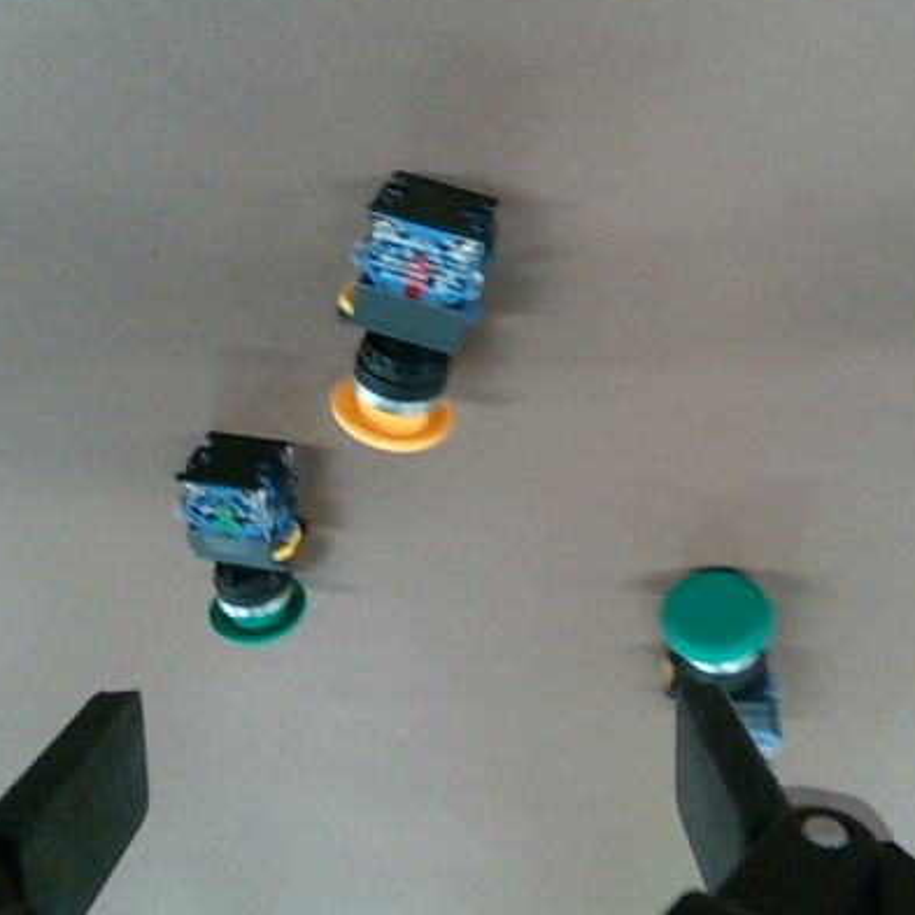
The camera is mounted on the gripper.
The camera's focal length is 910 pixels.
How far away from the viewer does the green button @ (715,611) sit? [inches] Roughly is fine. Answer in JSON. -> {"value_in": 12}
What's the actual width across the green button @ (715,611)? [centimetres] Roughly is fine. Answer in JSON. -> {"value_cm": 4}
